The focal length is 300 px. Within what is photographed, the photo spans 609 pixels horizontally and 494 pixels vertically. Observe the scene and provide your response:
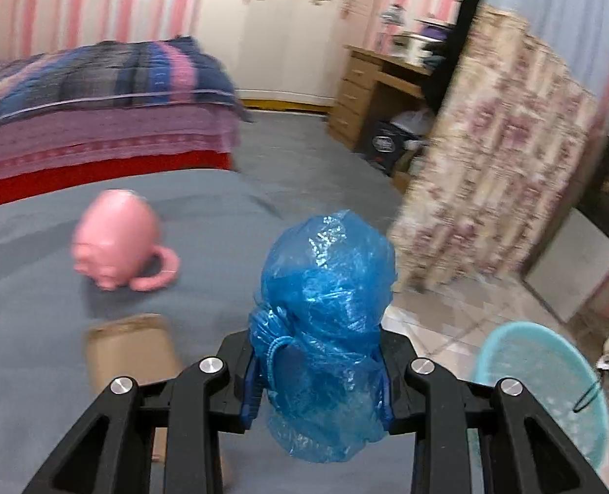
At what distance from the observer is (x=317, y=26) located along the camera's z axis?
2088mm

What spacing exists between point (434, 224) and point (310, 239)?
2.620 ft

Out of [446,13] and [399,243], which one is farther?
[446,13]

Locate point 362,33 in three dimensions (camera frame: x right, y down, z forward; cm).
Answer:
(51.8, -197.6, 226.0)

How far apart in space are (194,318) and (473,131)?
71.4 cm

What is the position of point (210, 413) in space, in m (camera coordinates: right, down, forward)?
(-0.023, 0.041, 0.064)

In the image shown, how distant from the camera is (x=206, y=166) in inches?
44.82

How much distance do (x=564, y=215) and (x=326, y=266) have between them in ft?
5.293

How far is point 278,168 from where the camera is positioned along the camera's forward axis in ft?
5.262

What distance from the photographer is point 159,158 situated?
1.026 m

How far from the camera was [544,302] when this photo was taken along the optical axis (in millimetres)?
1173

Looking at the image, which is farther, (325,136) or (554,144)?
(325,136)

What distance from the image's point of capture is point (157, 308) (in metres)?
0.242

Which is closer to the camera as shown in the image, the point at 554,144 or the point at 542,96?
the point at 542,96

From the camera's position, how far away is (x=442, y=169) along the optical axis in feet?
2.348

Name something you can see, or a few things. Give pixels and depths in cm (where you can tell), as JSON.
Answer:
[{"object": "open tiled floor", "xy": [443, 340], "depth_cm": 91.4}, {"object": "turquoise basket", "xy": [556, 394]}]

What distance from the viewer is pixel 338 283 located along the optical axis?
0.086 metres

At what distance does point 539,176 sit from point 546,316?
2.431 feet
